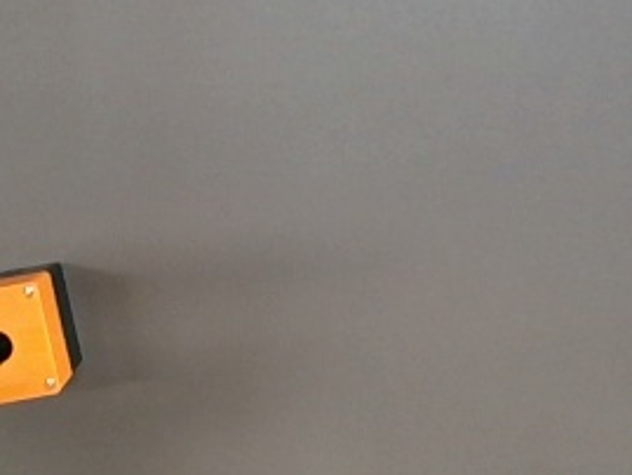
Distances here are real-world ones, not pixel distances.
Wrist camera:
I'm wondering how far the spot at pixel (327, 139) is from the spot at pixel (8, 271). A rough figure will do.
25 cm
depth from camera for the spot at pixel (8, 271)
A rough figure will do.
66 cm
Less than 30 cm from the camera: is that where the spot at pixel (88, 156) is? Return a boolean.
false
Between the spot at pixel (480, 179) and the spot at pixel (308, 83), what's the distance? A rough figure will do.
14 cm
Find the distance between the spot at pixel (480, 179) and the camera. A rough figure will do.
65 cm
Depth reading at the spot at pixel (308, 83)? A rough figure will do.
63 cm
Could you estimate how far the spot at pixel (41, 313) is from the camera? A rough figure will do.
60 cm
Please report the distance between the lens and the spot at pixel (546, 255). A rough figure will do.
66 cm
